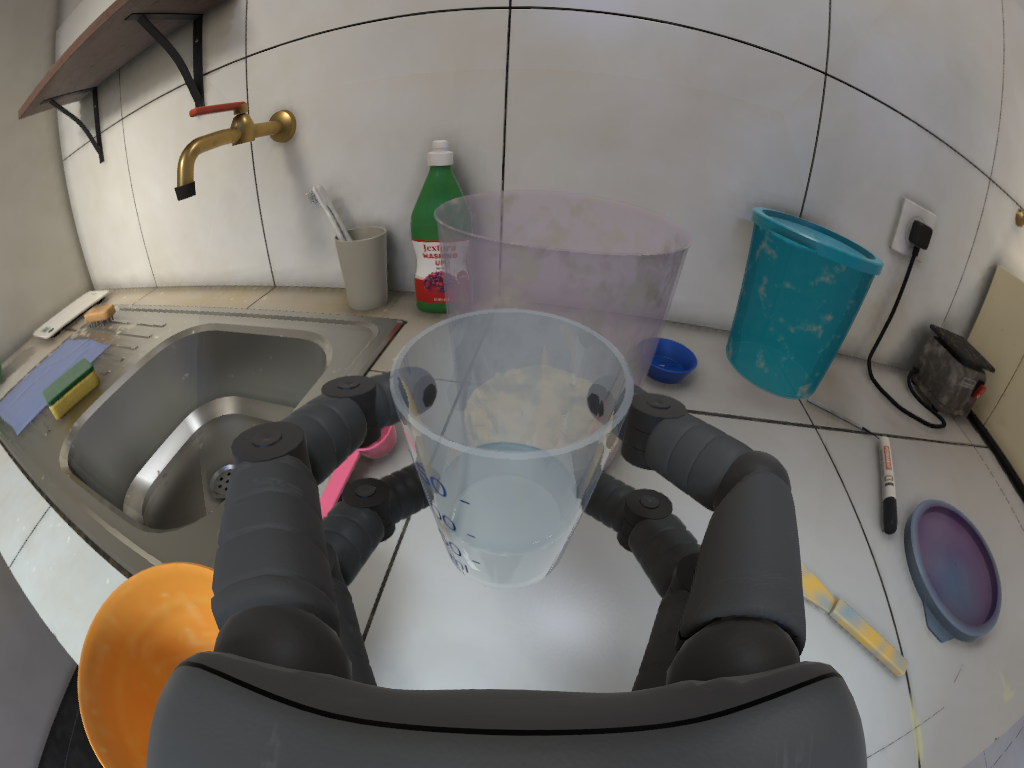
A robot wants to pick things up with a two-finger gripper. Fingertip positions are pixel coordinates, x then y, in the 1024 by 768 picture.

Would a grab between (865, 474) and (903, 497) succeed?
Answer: Yes

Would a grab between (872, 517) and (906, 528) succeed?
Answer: No

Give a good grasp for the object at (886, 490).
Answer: [[867, 476], [900, 492]]

